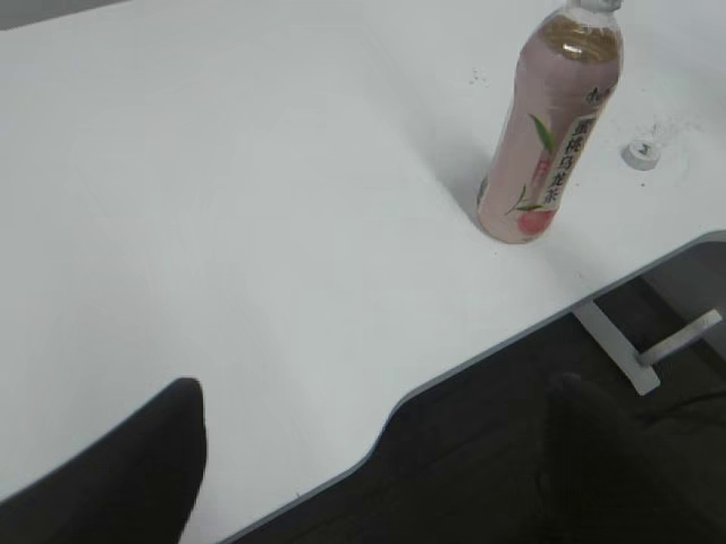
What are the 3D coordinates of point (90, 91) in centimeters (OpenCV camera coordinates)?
(-27.5, -16.4, 56.7)

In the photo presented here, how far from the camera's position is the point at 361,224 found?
1.553ft

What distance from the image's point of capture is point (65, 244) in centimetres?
45.7

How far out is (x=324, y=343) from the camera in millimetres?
409

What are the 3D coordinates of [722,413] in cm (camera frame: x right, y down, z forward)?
(81.0, 36.1, 126.9)

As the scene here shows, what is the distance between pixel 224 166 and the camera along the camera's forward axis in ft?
1.68

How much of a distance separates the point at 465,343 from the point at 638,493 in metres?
0.33

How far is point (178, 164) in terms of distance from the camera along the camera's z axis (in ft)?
1.67

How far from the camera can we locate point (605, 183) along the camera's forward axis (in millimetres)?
506

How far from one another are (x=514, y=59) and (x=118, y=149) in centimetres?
41.7

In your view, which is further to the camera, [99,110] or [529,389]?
[529,389]

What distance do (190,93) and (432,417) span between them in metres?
0.90

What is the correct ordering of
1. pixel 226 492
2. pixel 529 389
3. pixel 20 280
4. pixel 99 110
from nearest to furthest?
pixel 226 492
pixel 20 280
pixel 99 110
pixel 529 389

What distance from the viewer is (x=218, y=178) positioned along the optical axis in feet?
1.65

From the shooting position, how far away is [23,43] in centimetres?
61.3

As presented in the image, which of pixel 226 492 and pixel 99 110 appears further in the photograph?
pixel 99 110

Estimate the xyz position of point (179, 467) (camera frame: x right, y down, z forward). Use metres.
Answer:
(-0.032, 0.038, 0.099)

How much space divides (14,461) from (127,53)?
0.43 metres

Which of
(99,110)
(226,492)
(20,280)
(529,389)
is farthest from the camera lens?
(529,389)

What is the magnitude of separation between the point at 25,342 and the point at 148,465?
1.251ft

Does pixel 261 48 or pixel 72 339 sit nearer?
pixel 72 339

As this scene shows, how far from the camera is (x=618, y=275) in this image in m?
0.45

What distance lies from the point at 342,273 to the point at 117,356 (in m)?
0.17
